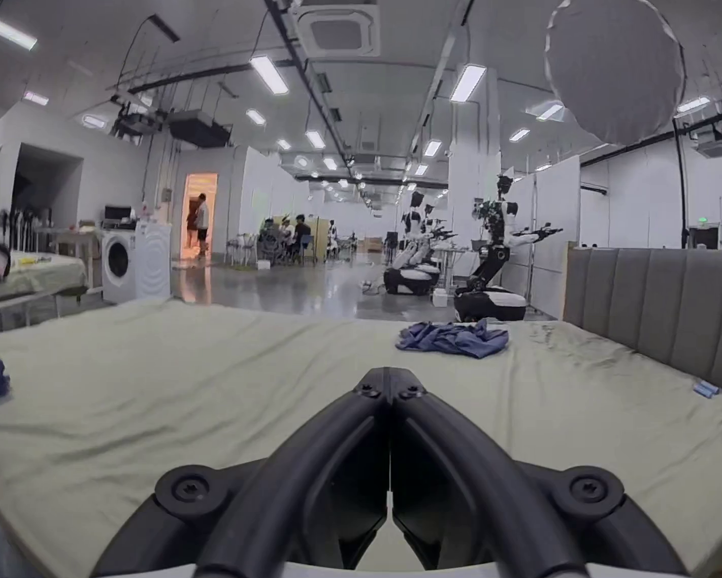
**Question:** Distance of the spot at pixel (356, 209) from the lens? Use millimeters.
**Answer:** It's 8223 millimeters away.

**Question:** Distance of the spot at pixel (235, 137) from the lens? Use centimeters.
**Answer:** Somewhere near 725.6 centimeters.

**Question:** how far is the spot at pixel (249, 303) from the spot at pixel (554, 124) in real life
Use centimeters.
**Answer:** About 923.0 centimeters apart.

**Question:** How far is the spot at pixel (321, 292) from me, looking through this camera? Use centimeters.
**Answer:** 434.3 centimeters from the camera.

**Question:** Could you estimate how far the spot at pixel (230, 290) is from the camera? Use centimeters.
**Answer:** 405.9 centimeters from the camera.

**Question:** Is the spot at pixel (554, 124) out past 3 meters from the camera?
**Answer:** Yes.

